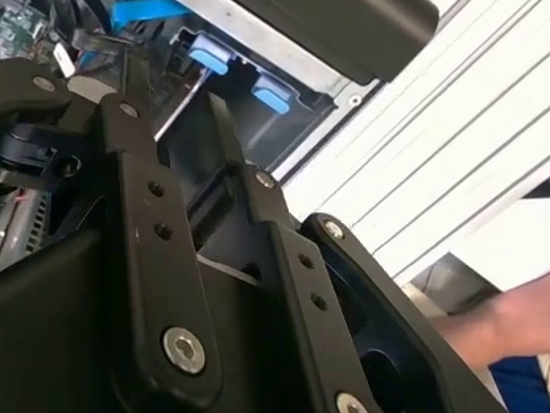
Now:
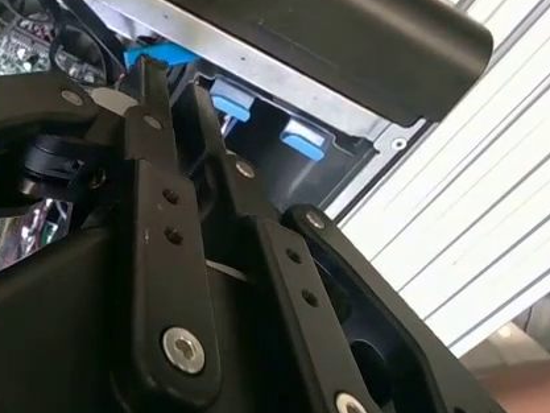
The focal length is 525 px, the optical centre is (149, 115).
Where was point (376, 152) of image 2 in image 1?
[335, 107]
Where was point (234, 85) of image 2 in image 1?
[215, 41]
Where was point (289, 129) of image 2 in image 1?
[260, 84]
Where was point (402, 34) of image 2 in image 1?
[368, 3]
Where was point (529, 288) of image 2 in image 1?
[434, 248]
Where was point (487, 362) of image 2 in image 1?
hidden
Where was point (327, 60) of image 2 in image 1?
[303, 21]
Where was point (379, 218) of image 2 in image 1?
[313, 182]
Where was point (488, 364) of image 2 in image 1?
hidden
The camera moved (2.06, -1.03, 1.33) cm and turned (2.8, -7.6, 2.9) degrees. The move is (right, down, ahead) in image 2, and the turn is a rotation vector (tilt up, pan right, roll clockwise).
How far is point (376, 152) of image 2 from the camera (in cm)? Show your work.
Match in image 1: (335, 107)
Lens distortion: small
Corrected for the turn = (335, 107) rotated by (-2.8, 7.6, -2.9) degrees = (418, 121)
Disparity in x = 418 - 376 = 42 px
Pixels from centre = 418 - 149 = 269 px
Depth = (focal length * move right - pixels from centre * move ahead) / disparity = (525 * 2.06 - 269 * 1.33) / 42 = (1081.5 - 357.77) / 42 = 723.73 / 42 = 17.2 cm
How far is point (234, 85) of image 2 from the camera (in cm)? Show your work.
Match in image 1: (215, 41)
Lens distortion: small
Corrected for the turn = (215, 41) rotated by (-2.8, 7.6, -2.9) degrees = (283, 60)
Disparity in x = 283 - 234 = 49 px
Pixels from centre = 283 - 149 = 134 px
Depth = (focal length * move right - pixels from centre * move ahead) / disparity = (525 * 2.06 - 134 * 1.33) / 49 = (1081.5 - 178.22) / 49 = 903.28 / 49 = 18.4 cm
